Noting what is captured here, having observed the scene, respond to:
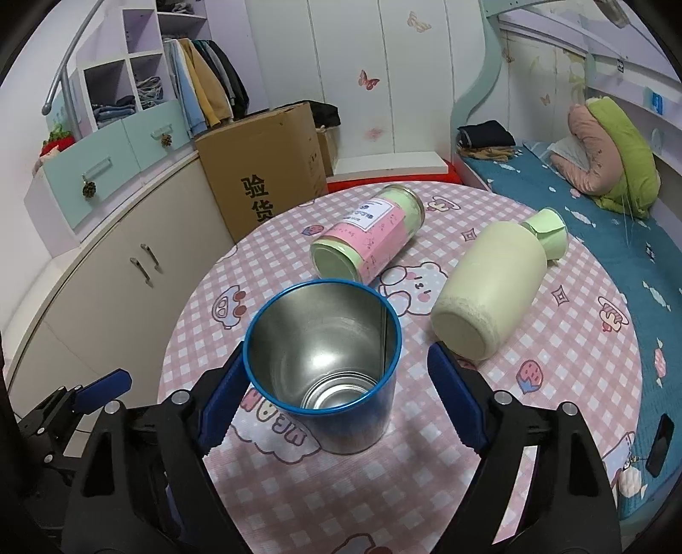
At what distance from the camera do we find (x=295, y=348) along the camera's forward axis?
0.139 m

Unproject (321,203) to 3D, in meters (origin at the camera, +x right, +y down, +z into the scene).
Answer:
(-0.035, -0.121, 0.438)

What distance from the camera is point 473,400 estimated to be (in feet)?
0.235

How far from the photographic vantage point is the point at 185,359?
23.7 centimetres

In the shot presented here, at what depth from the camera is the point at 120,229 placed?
570mm

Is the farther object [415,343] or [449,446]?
[415,343]

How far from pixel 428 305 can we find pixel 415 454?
140 millimetres

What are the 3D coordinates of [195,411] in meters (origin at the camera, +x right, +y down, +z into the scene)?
(-0.047, 0.044, 0.066)

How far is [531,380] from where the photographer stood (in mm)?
162

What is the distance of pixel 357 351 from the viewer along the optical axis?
0.473 feet

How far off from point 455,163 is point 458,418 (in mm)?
1677

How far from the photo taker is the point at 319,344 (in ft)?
0.475

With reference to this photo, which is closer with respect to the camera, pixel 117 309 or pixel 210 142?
pixel 117 309

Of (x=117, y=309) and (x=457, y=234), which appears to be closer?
(x=457, y=234)

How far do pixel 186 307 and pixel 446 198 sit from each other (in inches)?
16.56

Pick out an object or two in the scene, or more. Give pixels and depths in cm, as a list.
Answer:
- pink checked tablecloth (554,341): 18.0 cm
- cream bottle (495,290): 15.9 cm
- blue metal cup (328,367): 15.0 cm

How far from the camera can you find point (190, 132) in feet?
3.077

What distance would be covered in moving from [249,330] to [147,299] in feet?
2.670
